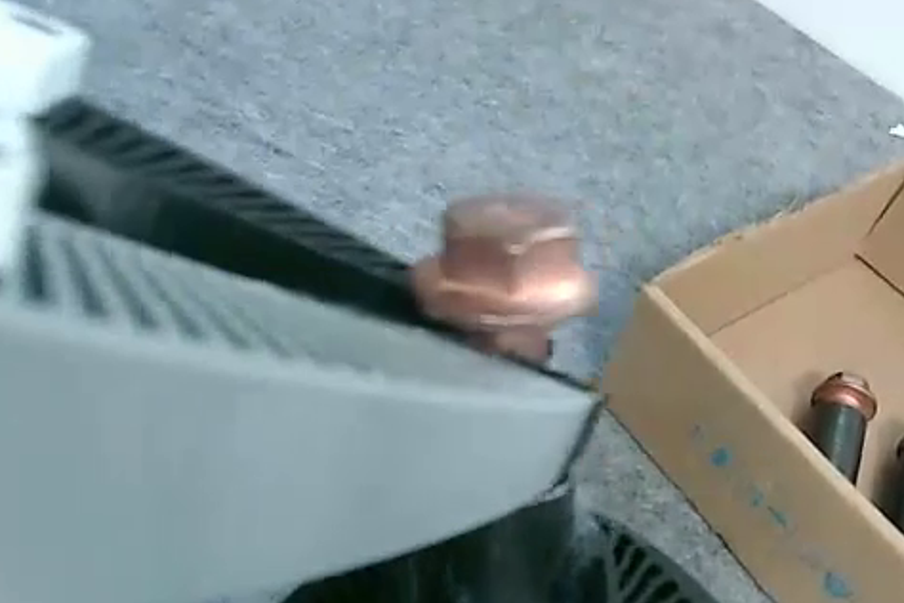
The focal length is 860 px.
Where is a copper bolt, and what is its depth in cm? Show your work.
Pixel: (849, 390)
Edges: (818, 385), (873, 400)
Apparent size = √((873 − 818)² + (400 − 385)²) = 57 px
True size ≈ 1.8 cm
Distance from the camera = focal length × true size / apparent size = 860 × 1.8 / 57 = 27.2 cm
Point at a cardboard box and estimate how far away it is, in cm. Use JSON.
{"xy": [895, 281], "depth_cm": 34.3}
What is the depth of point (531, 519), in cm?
10.8
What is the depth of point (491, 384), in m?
0.085
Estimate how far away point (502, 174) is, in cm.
33.1
